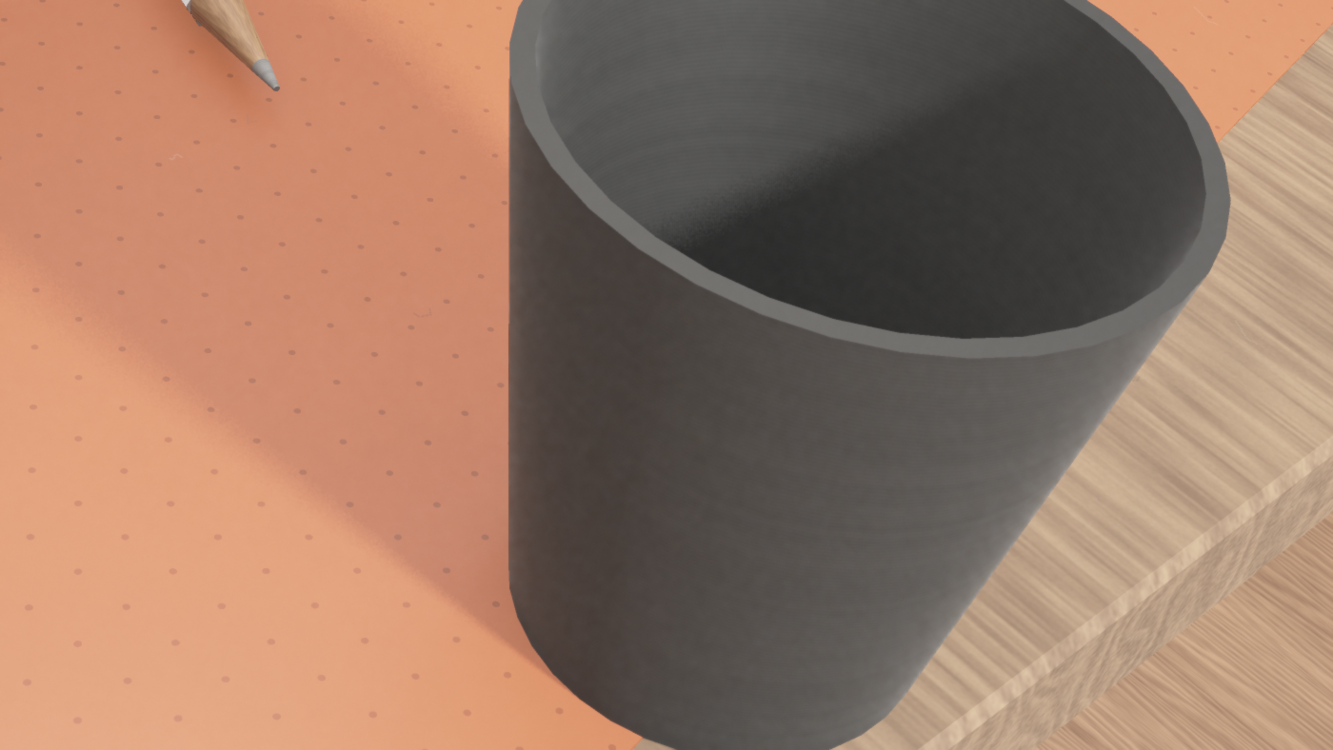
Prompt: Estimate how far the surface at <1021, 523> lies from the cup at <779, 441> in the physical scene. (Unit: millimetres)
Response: 45 mm

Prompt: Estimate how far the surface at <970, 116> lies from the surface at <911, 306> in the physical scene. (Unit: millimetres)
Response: 30 mm

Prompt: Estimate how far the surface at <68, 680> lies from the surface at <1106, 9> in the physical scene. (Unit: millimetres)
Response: 263 mm

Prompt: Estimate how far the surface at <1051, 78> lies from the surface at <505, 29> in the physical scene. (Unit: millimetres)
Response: 144 mm

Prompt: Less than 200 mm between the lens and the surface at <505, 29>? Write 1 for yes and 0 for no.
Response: 0

